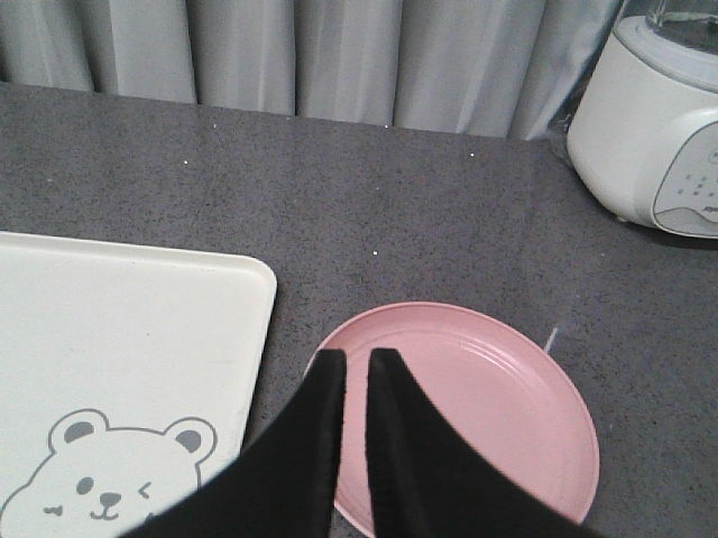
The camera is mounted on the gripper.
**Measured from the camera, is point 150,137 farther than point 320,483? Yes or no?**
yes

**How far is point 323,145 from me, looking through this camera? No need to be exact.**
Estimated at 27 in.

**distance camera point 589,281
No need to be exact.**
About 21 in from the camera.

**distance camera point 215,353
No need to be exact.**
It's 16 in away.

**I need the actual distance from point 320,483 to point 215,353, not the on-screen one. No need to be exact.**
Close to 14 in.

